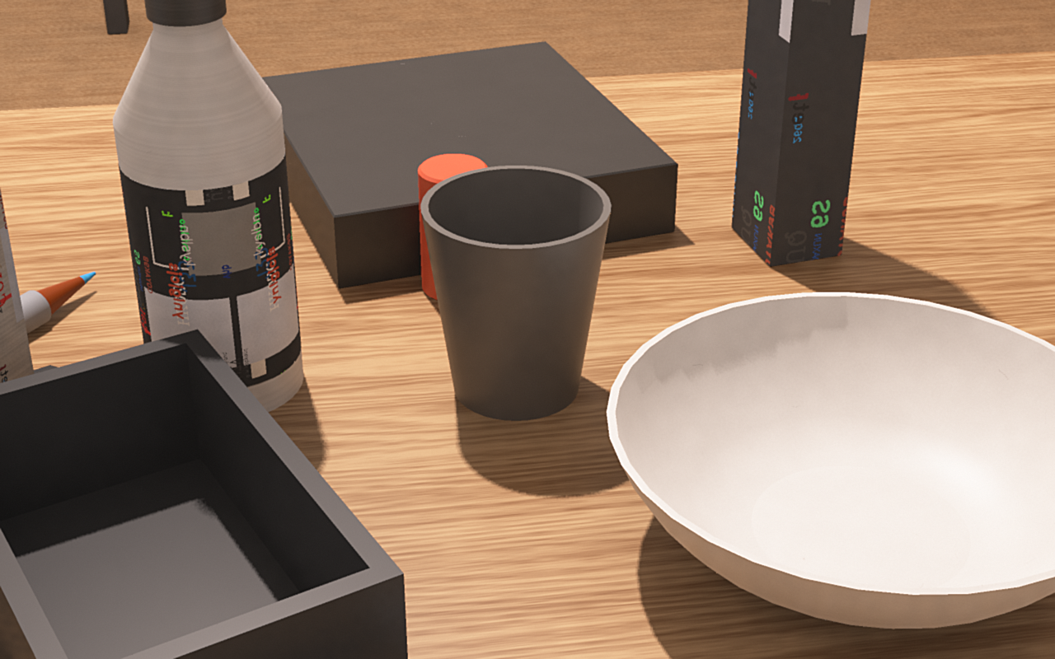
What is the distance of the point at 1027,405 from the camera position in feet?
2.007

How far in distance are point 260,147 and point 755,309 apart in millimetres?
206

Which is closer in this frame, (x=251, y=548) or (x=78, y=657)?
(x=78, y=657)

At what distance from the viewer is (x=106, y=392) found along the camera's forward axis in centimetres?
59.3

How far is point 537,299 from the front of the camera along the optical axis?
0.621m

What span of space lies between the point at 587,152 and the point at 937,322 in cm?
22.7

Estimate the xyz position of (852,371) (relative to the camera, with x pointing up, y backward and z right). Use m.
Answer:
(-0.017, -0.644, 0.132)

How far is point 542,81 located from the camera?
0.881m

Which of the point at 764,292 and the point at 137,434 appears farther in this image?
the point at 764,292

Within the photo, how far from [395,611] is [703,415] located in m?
0.180

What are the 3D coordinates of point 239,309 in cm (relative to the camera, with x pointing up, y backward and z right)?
(0.8, -63.3, -11.5)

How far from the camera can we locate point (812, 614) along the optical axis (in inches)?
20.33

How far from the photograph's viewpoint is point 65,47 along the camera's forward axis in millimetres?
3591

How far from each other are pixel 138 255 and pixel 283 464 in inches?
5.60

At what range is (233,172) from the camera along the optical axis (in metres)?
0.605

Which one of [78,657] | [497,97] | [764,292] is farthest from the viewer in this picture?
[497,97]

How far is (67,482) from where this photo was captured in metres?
0.602
